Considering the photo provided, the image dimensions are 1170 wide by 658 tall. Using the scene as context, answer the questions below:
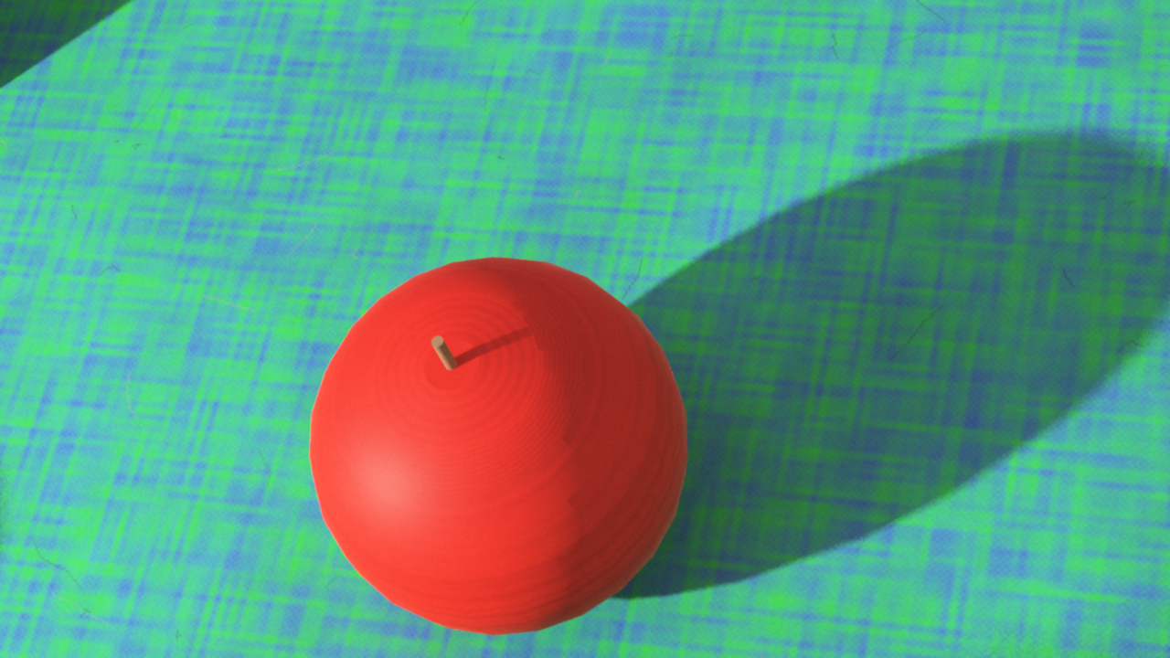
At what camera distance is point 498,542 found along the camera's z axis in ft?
1.695

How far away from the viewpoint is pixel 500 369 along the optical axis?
519mm

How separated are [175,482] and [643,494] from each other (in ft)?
0.455

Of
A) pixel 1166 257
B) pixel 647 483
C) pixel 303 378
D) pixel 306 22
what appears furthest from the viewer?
pixel 306 22

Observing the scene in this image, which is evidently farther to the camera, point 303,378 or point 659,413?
point 303,378

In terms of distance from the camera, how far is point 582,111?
63.6cm

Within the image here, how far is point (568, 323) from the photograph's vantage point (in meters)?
0.527

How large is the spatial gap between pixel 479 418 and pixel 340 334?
0.114 metres

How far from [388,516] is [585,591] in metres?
0.045

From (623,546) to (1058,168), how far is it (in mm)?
148

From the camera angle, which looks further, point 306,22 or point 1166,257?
point 306,22

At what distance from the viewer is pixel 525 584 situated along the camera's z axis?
0.524 m

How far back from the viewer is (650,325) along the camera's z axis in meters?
0.602

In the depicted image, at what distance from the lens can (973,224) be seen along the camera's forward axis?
0.595 metres

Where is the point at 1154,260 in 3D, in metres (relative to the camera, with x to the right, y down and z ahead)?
(0.129, -0.015, 0.579)

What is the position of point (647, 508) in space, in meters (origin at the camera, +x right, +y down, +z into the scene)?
(0.013, 0.037, 0.530)

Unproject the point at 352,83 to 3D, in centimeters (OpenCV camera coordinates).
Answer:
(-6.0, -6.3, 65.7)

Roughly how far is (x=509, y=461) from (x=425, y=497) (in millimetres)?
19

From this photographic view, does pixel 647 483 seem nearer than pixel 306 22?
Yes

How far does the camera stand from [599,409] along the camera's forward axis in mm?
520

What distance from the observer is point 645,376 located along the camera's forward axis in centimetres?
53.2

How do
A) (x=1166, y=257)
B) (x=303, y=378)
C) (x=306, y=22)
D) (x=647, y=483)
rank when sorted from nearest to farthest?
(x=647, y=483)
(x=1166, y=257)
(x=303, y=378)
(x=306, y=22)

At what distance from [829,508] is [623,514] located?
64 millimetres
